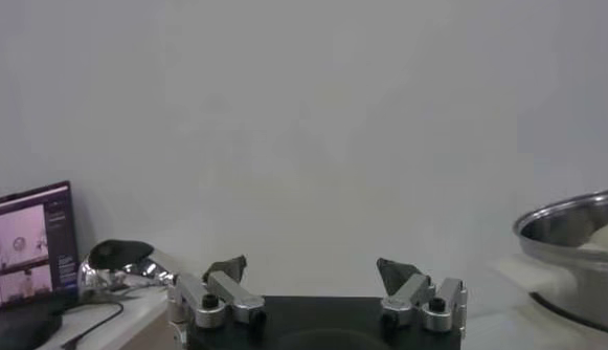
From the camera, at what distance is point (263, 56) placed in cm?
69.4

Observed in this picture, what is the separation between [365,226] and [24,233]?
73.1cm

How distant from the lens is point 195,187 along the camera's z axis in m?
0.715

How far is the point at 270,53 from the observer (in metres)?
0.692

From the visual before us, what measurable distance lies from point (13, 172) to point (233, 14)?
1.997 ft

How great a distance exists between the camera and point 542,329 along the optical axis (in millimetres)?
351

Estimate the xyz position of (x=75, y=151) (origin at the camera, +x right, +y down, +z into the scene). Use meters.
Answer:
(-0.500, -0.051, 0.744)

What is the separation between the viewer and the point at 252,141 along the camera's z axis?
0.700 m

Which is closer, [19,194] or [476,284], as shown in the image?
[476,284]

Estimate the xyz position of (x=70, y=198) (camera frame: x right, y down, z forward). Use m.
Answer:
(-0.502, 0.051, 0.728)

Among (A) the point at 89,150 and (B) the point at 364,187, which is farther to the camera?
(A) the point at 89,150

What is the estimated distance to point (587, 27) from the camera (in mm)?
624

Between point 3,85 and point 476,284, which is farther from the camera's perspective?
point 3,85

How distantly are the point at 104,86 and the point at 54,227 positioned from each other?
0.321m

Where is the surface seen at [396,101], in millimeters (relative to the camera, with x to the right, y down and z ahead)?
(177, -142, 667)

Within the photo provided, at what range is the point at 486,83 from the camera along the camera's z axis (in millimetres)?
648

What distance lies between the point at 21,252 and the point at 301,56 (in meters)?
0.730

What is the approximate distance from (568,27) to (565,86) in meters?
0.105

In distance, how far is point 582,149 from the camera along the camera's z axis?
0.630m

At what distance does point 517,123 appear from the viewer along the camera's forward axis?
64.3 centimetres

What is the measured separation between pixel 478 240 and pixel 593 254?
369mm
